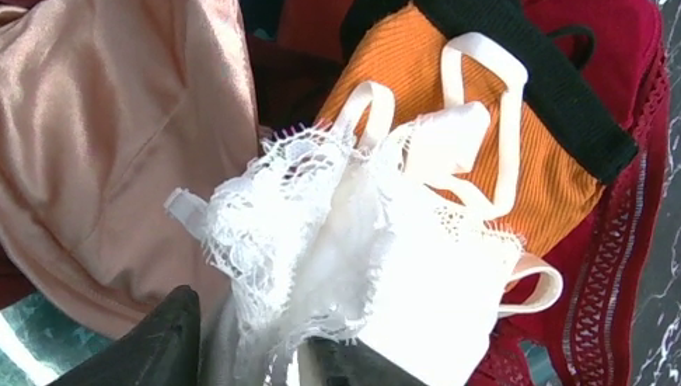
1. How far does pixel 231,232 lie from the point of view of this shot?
About 0.12 meters.
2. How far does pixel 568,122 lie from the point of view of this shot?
About 0.23 meters.
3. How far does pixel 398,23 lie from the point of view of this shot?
About 0.19 meters.
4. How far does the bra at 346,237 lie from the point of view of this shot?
About 0.13 meters.
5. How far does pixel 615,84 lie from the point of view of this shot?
About 0.24 meters.
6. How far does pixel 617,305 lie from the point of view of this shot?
About 0.26 meters.
